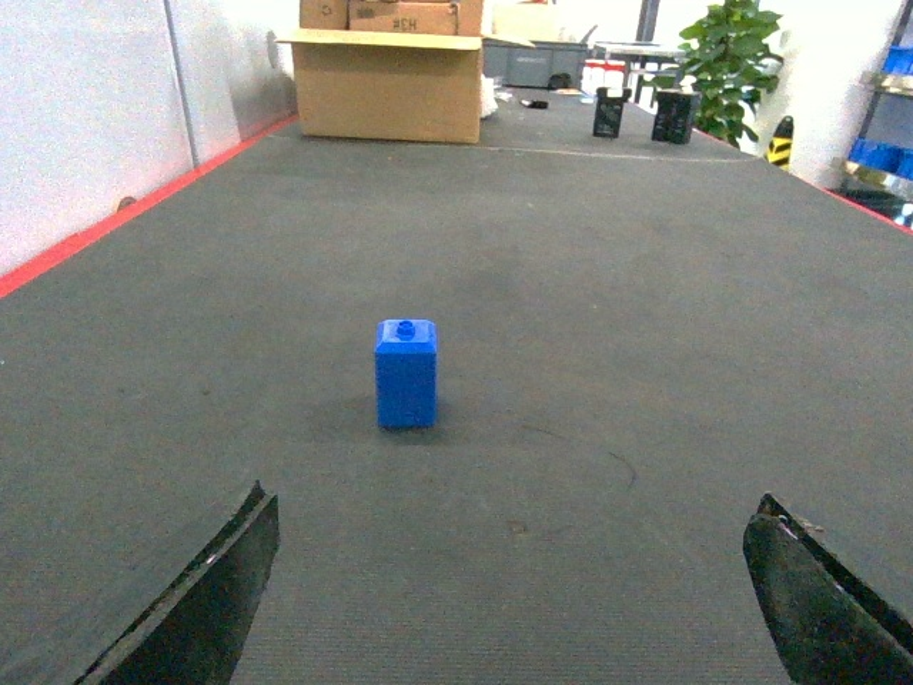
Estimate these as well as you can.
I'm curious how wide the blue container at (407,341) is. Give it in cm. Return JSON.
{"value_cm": 4.3}
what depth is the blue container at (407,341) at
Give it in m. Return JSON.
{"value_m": 0.417}
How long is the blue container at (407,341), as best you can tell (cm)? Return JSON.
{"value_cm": 8.2}
